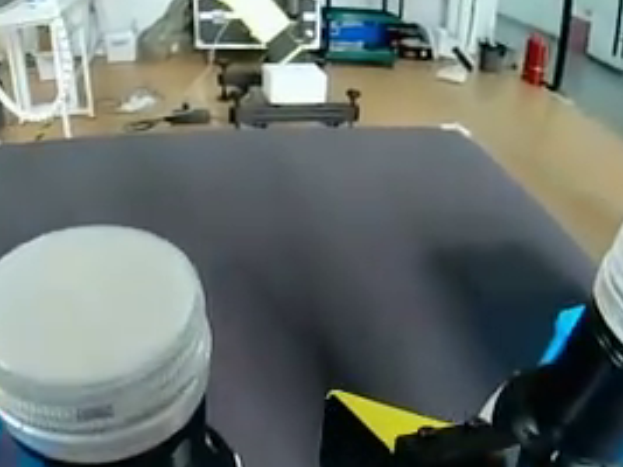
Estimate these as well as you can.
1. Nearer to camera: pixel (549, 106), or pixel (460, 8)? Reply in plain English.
Of pixel (549, 106) and pixel (460, 8), the camera is closer to pixel (549, 106).
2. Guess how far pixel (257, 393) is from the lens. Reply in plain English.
In camera coordinates, pixel (257, 393) has a depth of 29.5 centimeters.
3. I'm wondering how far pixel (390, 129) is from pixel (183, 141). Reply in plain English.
The direct distance between pixel (183, 141) and pixel (390, 129) works out to 28.5 centimeters.
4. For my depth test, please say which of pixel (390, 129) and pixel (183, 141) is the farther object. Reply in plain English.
As for pixel (390, 129) and pixel (183, 141), the farther away is pixel (390, 129).
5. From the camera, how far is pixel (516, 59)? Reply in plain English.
Looking through the camera, pixel (516, 59) is about 425.8 centimeters away.
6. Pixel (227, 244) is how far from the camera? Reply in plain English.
The distance from the camera to pixel (227, 244) is 41.8 centimeters.
